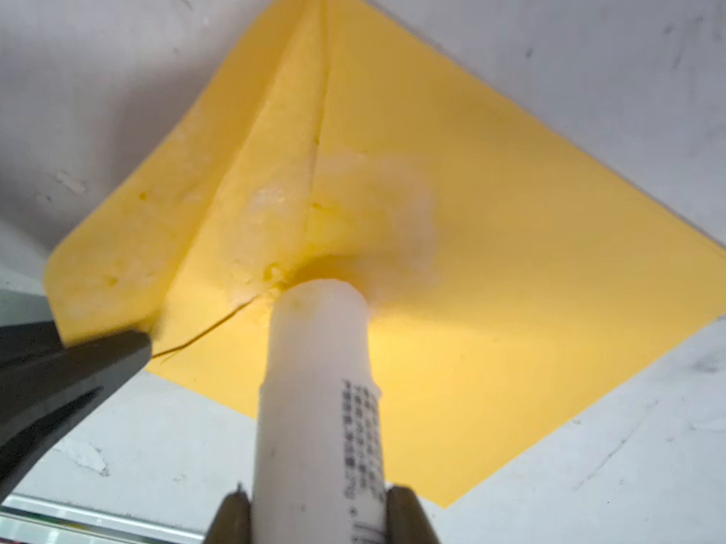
Range to the glue stick @ 320,357?
a. 95mm b. 149mm
a.
Range to the point at 296,169?
a. 63mm b. 99mm c. 26mm d. 41mm
b.
Range to the point at 651,474?
a. 512mm b. 157mm c. 284mm
b.
Range to the point at 541,185?
a. 25mm b. 102mm c. 50mm
b.
Range to the point at 517,64?
a. 26mm b. 39mm c. 89mm d. 59mm
c.
Range to the point at 510,41?
a. 181mm b. 262mm c. 86mm d. 125mm
c.
Which one is closer up, the point at 694,88 or the point at 367,313?
a. the point at 367,313 b. the point at 694,88
b.
Taking depth into account, what's the distance between the glue stick @ 320,357 and the point at 541,185?
a. 19mm b. 32mm c. 55mm d. 11mm
c.
